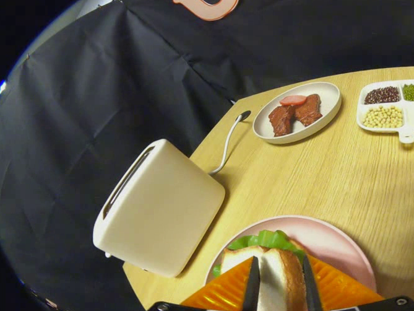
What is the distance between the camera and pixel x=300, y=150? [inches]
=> It's about 12.6 in away.
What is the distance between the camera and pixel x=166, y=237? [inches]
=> It's about 11.5 in away.
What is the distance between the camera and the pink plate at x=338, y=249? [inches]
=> It's about 5.5 in away.
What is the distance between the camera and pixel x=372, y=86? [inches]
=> It's about 10.9 in away.
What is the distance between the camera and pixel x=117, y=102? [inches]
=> It's about 35.7 in away.
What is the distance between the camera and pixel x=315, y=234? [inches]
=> It's about 6.7 in away.
